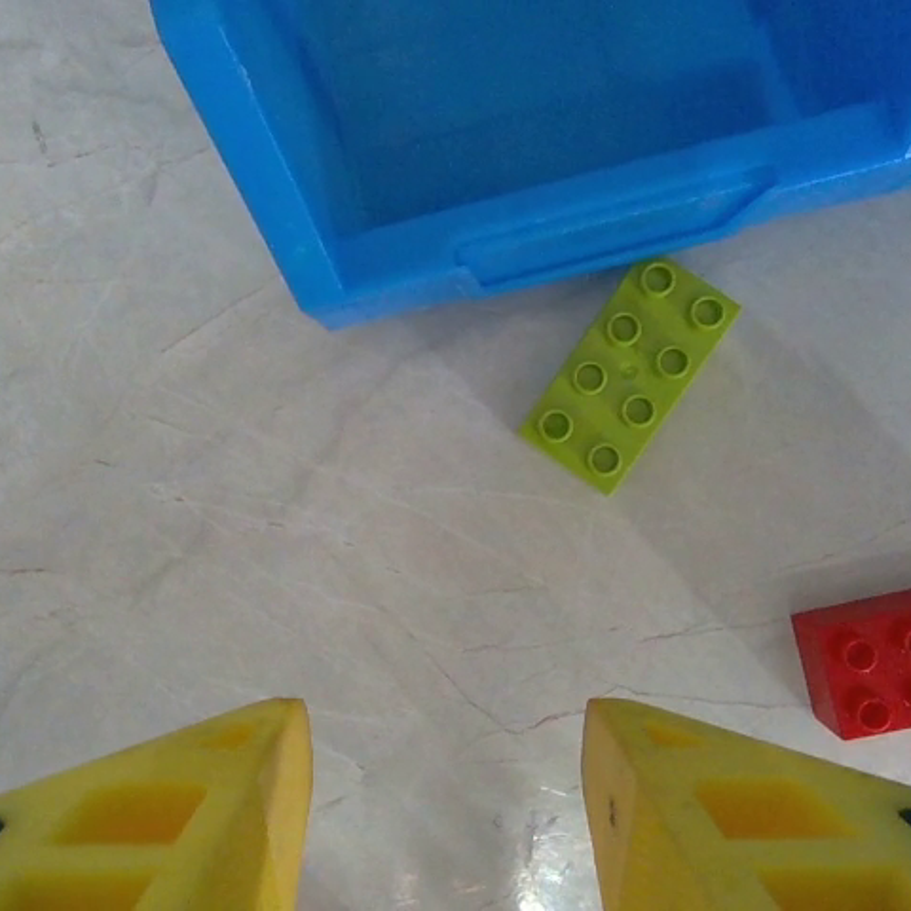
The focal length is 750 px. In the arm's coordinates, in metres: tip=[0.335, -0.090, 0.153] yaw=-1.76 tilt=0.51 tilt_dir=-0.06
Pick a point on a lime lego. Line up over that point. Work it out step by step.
Lime lego: pixel (631, 372)
Going straight down, the gripper lands at: (472, 596)
Error right in the picture: about 0.045 m
Error up in the picture: about 0.065 m
Picture right, in the arm's axes = (cos(yaw), sin(yaw)) = (cos(-1.76), sin(-1.76)) = (-0.188, -0.982)
Picture up, in the arm's axes = (-sin(yaw), cos(yaw)) = (0.982, -0.188)
Move = error right * picture right + error up * picture up = 0.045 * (-0.188, -0.982) + 0.065 * (0.982, -0.188) = (0.055, -0.056) m
Goal = tip + move = (0.335, -0.090) + (0.055, -0.056) = (0.390, -0.146) m
Distance to move = sqrt(0.055^2 + (-0.056)^2) = 0.078 m
Already lined up (within 0.02 m)? 0.078 >= 0.02, so no
